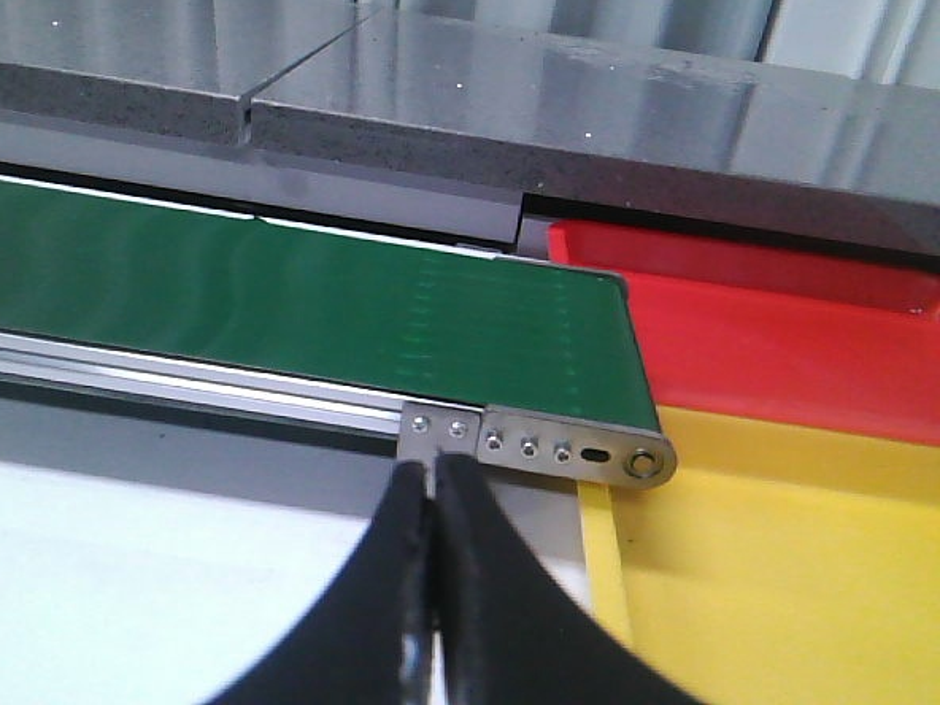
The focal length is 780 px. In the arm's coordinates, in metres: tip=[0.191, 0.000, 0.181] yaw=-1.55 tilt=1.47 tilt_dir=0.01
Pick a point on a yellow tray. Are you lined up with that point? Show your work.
Yellow tray: pixel (815, 580)
Spot straight below the gripper: below the image
Offset right in the image ≈ 0.187 m
Offset up in the image ≈ 0.170 m
Image right, in the arm's axes = (cos(yaw), sin(yaw)) = (cos(-1.55), sin(-1.55)) = (0.021, -1.000)
Image up, in the arm's axes = (-sin(yaw), cos(yaw)) = (1.000, 0.021)
Move = offset right * image right + offset up * image up = 0.187 * (0.021, -1.000) + 0.170 * (1.000, 0.021) = (0.174, -0.183) m
New position = tip + move = (0.191, 0.000) + (0.174, -0.183) = (0.365, -0.183) m
Length of the move = sqrt(0.174^2 + (-0.183)^2) = 0.253 m
Lined up (within 0.02 m)? 0.253 >= 0.02, so no
